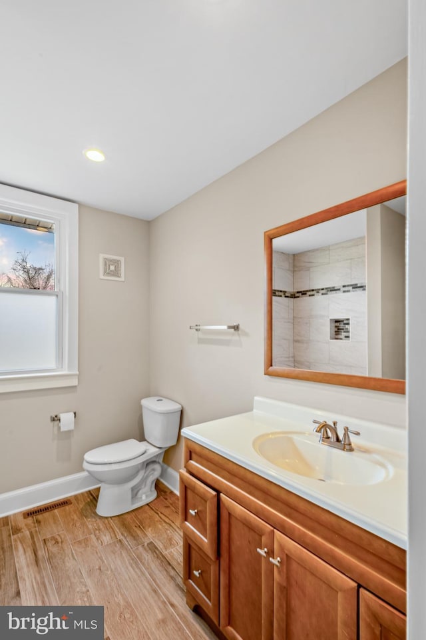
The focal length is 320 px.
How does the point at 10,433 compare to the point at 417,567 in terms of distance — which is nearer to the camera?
the point at 417,567

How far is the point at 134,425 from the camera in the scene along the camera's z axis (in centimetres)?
295

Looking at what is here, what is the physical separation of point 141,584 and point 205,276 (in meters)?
1.85

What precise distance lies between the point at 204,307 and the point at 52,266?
52.6 inches

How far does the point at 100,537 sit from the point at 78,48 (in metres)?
2.57

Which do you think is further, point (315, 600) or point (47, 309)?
point (47, 309)

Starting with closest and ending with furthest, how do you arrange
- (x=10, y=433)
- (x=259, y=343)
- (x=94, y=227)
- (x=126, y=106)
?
(x=126, y=106)
(x=259, y=343)
(x=10, y=433)
(x=94, y=227)

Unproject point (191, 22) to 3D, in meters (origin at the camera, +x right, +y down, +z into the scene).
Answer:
(-0.08, -1.05, 1.13)

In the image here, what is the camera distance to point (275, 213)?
1787mm

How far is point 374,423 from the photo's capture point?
1.31 meters

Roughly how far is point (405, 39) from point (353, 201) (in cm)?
56

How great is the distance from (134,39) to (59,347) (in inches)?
84.2

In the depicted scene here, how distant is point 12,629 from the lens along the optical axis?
4.58 ft

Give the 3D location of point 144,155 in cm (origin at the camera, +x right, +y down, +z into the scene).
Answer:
(-42, -100, 195)

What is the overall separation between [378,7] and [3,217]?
2541mm

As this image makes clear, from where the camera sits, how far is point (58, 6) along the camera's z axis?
108 centimetres

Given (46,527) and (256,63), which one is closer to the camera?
(256,63)

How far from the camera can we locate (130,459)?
231 centimetres

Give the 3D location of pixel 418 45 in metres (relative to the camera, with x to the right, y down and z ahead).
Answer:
(0.20, -0.27, 0.31)

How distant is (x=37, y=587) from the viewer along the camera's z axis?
1.63 meters

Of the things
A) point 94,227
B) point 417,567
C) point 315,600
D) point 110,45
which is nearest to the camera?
point 417,567

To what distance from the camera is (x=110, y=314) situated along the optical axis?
2840mm

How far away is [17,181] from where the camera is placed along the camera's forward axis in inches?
90.4
